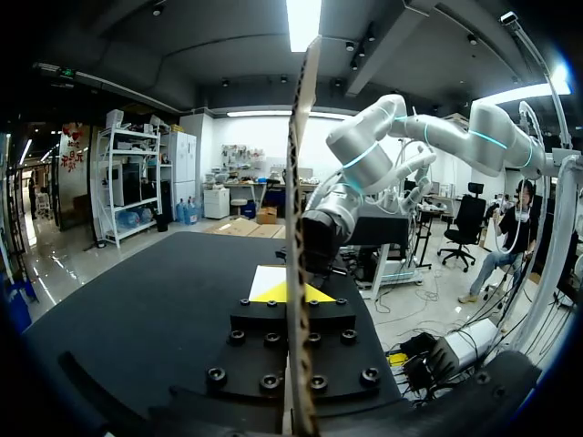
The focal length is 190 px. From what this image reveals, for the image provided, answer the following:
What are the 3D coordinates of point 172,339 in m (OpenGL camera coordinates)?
(-0.197, -0.206, -0.218)

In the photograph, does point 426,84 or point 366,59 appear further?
point 426,84

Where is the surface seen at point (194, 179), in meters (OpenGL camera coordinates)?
(-2.398, 0.821, -4.197)

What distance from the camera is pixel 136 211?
251.4cm

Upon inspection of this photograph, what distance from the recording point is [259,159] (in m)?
4.888

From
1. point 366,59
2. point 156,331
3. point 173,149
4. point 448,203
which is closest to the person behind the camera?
point 156,331

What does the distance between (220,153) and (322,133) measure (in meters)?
2.791

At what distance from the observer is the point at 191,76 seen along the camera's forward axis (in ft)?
10.446

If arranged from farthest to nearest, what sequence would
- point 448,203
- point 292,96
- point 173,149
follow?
point 448,203 > point 292,96 > point 173,149

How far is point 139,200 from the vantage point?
8.046 feet

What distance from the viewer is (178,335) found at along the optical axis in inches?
9.06

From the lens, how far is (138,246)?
2.145 meters

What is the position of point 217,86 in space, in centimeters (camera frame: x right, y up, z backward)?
(-202.7, 338.3, -403.5)

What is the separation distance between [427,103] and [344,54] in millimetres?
3079

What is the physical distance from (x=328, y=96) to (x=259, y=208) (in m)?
3.234

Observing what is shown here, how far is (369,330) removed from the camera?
0.904 ft

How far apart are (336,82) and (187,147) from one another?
381.6cm

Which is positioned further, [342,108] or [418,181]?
[342,108]

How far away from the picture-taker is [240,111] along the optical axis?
4432mm

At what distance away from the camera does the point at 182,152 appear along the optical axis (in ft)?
11.643

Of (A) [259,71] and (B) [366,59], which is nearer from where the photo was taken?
(B) [366,59]

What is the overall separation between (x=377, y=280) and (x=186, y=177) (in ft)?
13.606

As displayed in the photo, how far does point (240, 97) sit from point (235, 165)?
1.824 metres
